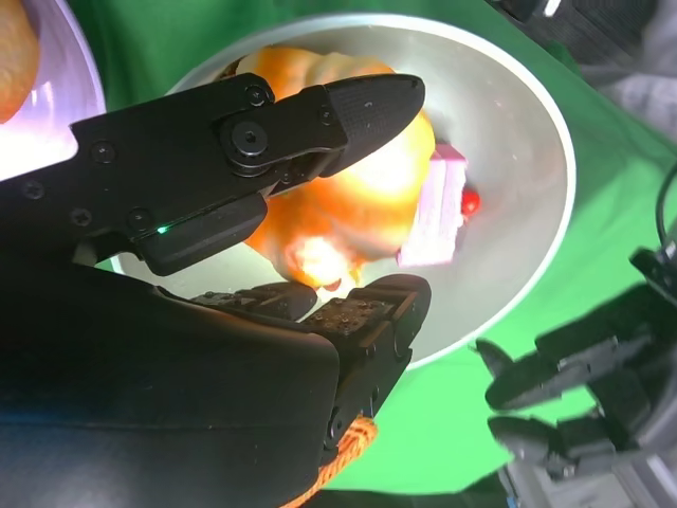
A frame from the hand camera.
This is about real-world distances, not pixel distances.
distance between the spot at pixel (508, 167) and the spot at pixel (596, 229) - 7.1 inches
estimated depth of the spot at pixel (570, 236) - 13.1 inches
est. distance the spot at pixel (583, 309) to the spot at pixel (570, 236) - 4.6 inches
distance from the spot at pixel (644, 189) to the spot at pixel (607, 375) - 6.5 inches
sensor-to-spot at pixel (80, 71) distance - 6.9 inches
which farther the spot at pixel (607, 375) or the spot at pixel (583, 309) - the spot at pixel (583, 309)
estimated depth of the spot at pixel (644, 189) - 12.5 inches
